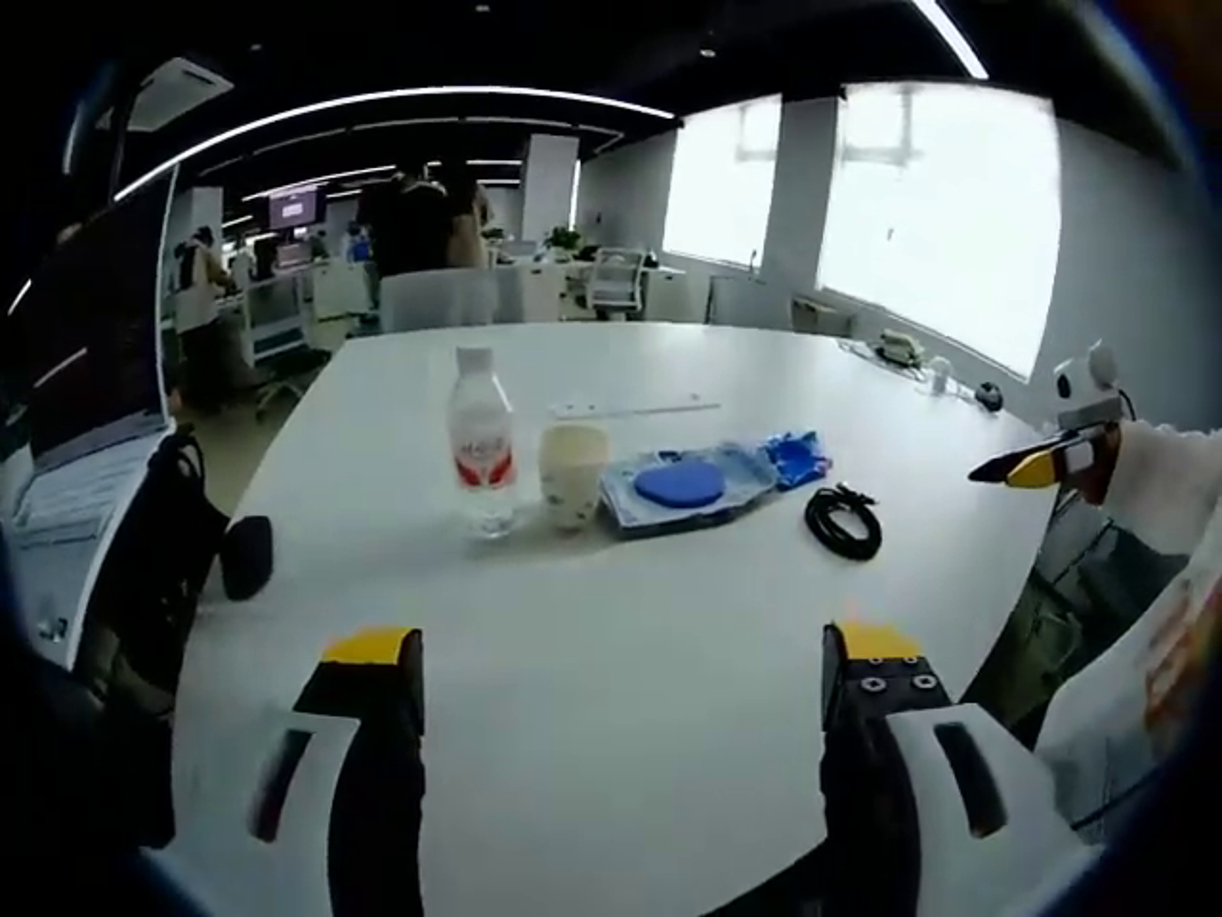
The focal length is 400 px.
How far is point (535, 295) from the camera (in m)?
3.058
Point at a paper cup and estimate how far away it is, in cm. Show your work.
Location: (575, 449)
Edges: (573, 425), (573, 530)
Size in pixels = 530 - 425 = 105 px
Physical size ≈ 10.0 cm
Depth = focal length · physical size / size in pixels = 400 · 10.0 / 105 = 38.1 cm
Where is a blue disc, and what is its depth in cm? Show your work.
Location: (684, 486)
Edges: (634, 484), (724, 484)
Size in pixels = 724 - 634 = 90 px
Physical size ≈ 10.5 cm
Depth = focal length · physical size / size in pixels = 400 · 10.5 / 90 = 46.7 cm
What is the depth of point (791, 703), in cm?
23.4
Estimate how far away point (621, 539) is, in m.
0.379
